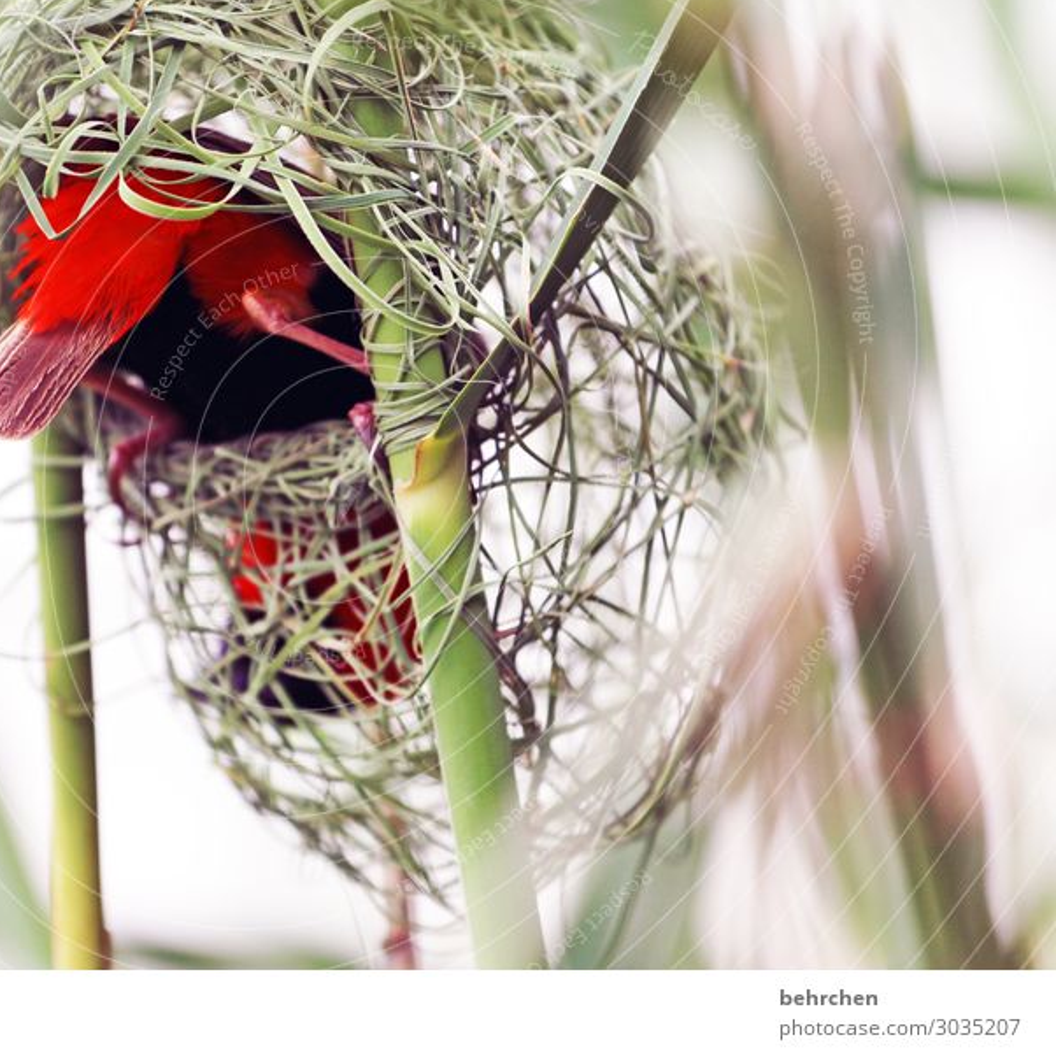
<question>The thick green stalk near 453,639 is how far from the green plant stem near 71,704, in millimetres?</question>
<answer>75 mm</answer>
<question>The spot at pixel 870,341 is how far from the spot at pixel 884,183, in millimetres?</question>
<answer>27 mm</answer>
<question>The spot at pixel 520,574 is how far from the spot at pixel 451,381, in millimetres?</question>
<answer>37 mm</answer>
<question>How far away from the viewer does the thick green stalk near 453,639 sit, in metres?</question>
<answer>0.247 m</answer>
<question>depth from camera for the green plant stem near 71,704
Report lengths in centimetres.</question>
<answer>28.7 cm</answer>
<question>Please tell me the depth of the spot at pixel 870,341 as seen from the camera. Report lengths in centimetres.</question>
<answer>28.9 cm</answer>
